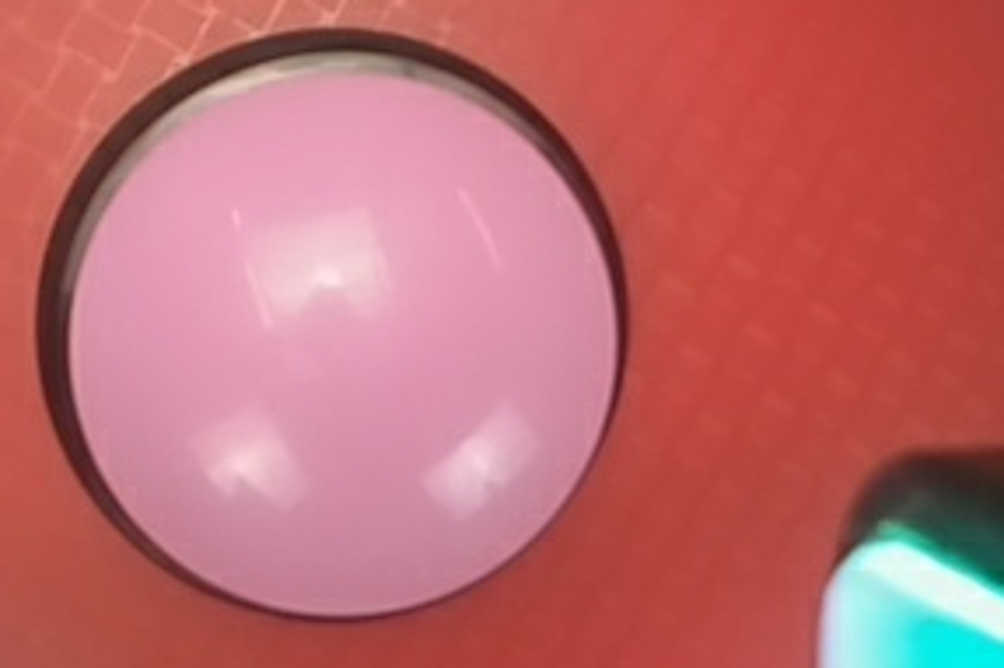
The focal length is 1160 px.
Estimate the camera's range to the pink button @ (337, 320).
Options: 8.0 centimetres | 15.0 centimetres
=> 15.0 centimetres
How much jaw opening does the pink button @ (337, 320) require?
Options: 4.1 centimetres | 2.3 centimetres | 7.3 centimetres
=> 7.3 centimetres
